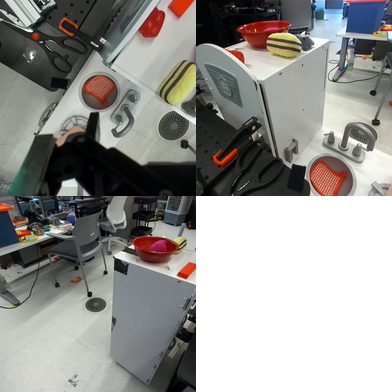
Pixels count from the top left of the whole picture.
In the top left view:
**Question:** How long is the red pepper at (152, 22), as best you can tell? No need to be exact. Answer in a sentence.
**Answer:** The true length of the red pepper at (152, 22), not its pixel size, is 5 cm.

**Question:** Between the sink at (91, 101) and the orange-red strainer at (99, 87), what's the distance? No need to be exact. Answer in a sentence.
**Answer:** Measured in 3D, the distance from the sink at (91, 101) to the orange-red strainer at (99, 87) is 7 cm.

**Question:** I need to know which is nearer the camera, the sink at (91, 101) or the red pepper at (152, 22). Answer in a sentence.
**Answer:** In this photo, of the sink at (91, 101) and the red pepper at (152, 22), the one closer to the camera is the red pepper.

